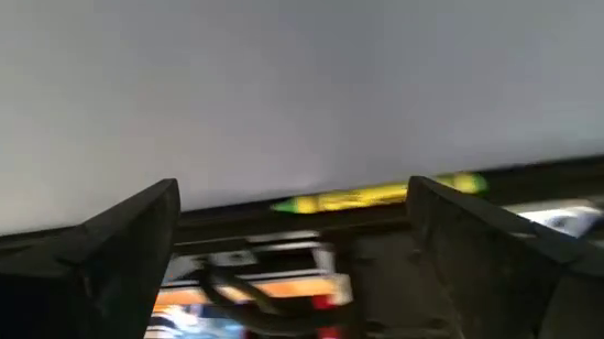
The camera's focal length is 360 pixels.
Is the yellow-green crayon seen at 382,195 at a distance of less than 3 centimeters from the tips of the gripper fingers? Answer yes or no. no
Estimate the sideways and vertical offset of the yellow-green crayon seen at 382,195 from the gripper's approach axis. right by 4.5 centimeters / down by 2.5 centimeters
